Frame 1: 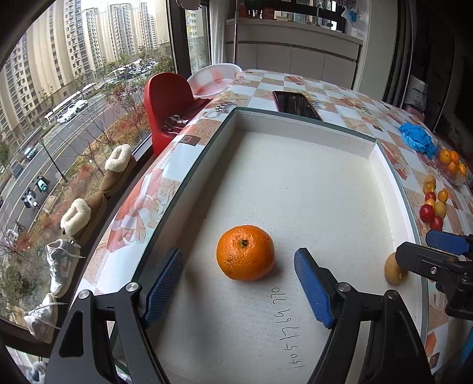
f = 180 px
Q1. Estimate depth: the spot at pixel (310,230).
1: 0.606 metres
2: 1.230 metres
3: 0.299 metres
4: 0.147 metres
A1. 4

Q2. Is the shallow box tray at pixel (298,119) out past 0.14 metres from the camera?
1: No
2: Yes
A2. 2

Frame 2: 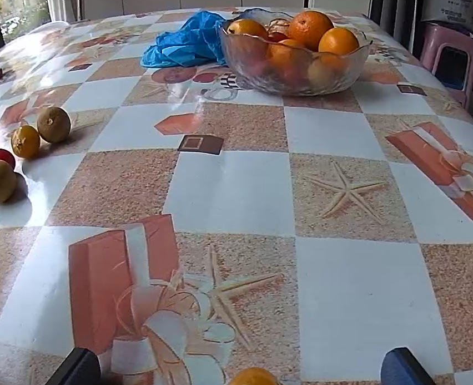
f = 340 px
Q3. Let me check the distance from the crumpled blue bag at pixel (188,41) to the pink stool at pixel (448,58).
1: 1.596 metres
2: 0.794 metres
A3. 1

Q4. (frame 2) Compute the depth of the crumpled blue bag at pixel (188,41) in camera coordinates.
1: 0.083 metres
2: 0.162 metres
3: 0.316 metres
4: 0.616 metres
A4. 3

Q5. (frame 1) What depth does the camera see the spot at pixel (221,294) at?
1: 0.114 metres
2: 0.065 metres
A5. 1

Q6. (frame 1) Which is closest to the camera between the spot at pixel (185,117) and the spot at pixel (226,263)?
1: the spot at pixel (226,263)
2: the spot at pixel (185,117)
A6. 1

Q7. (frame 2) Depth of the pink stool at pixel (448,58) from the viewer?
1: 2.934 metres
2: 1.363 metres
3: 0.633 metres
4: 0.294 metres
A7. 2

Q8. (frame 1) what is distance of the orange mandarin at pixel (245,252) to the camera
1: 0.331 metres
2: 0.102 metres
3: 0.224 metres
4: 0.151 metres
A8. 2

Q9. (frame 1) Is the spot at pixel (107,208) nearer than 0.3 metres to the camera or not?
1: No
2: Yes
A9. 1

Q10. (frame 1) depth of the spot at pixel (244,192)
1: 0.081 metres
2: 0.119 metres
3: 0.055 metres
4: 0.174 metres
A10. 4

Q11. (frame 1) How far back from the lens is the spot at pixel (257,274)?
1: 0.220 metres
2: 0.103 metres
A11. 2

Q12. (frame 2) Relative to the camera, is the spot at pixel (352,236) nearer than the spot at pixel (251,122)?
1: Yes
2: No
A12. 1

